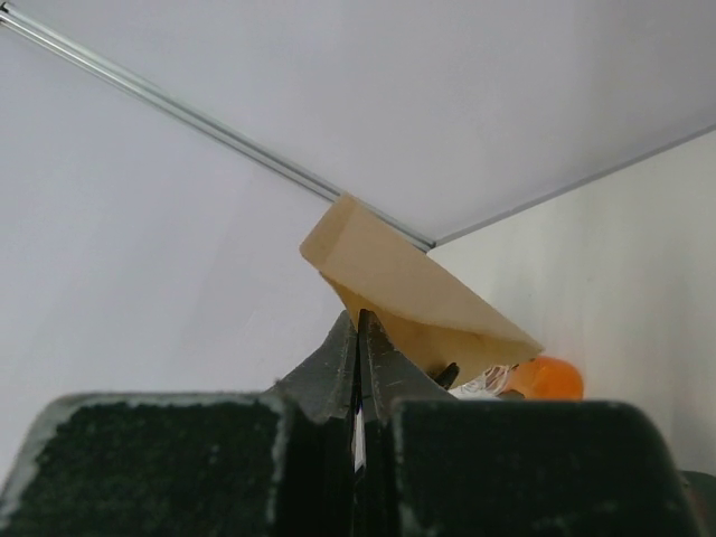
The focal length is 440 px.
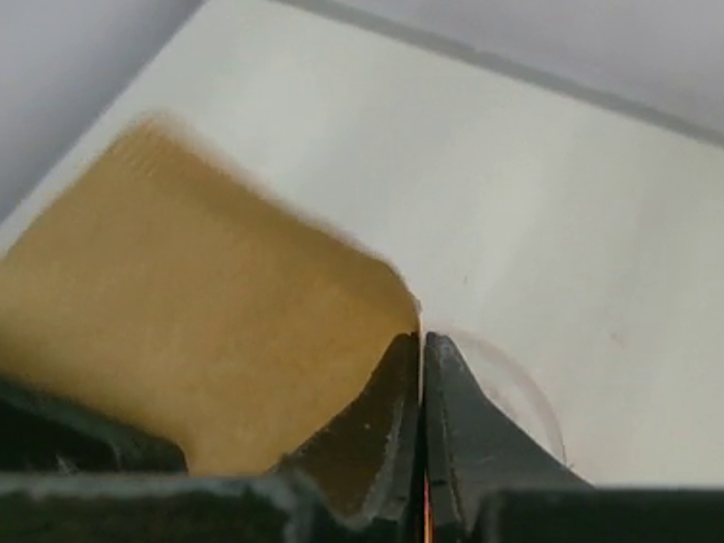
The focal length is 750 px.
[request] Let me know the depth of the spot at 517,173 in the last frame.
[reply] 544 millimetres
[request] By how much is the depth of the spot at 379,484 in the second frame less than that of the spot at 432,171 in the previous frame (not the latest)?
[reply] 745 millimetres
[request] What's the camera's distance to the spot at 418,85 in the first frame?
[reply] 646 millimetres
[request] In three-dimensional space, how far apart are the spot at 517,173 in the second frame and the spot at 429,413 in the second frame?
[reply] 465 millimetres
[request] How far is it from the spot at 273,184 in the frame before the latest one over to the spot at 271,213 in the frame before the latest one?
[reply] 66 millimetres
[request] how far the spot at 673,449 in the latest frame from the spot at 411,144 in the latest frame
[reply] 288 millimetres
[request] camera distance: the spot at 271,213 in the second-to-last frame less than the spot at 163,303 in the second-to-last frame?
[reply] No
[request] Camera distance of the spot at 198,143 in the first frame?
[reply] 880 millimetres
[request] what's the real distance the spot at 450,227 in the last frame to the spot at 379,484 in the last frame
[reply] 462 millimetres
